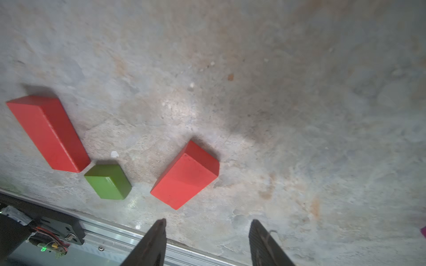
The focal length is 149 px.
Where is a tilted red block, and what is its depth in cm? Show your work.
Position in the image: (184, 177)
Endpoints: (169, 164), (200, 190)
Apparent size = sqrt((200 - 169)^2 + (190 - 164)^2) = 40 px
True size: about 3.2 cm
Distance from the camera = focal length * true size / apparent size = 149 * 3.2 / 40 = 11.9 cm
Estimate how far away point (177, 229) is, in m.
0.19
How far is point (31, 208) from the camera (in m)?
0.22
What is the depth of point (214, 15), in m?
0.08
